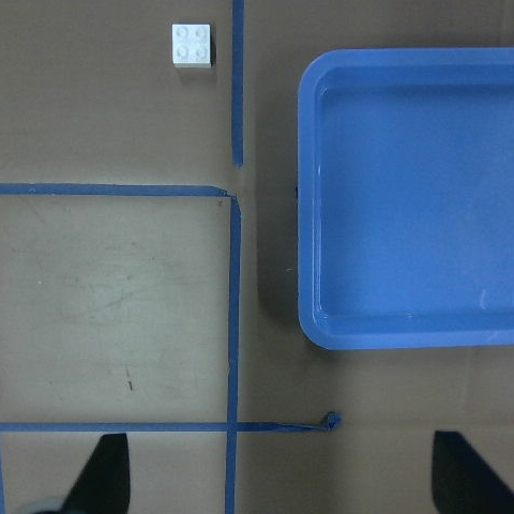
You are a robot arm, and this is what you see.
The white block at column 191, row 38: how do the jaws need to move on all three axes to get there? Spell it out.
Left by fifty-nine millimetres, then up by two hundred twenty millimetres, then forward by two hundred ninety-four millimetres.

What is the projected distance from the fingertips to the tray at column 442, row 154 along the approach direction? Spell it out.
Three hundred eighteen millimetres.

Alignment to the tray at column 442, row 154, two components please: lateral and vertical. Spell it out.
Right by one hundred seventy-three millimetres, then up by one hundred twenty-two millimetres.

